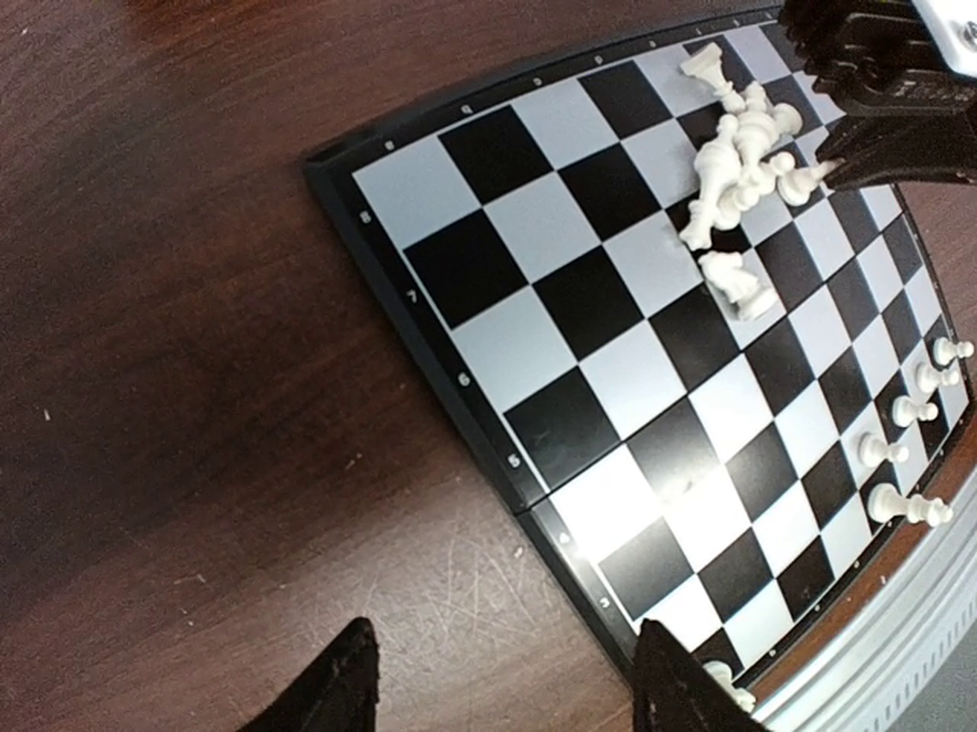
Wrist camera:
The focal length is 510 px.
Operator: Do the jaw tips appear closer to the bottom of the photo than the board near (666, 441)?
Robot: yes
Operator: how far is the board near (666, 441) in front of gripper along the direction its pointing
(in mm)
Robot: 93 millimeters
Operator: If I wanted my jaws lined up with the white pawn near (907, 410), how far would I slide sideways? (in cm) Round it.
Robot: 20 centimeters to the right
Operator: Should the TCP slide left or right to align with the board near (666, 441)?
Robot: right
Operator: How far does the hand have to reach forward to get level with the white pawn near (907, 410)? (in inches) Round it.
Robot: 5 inches
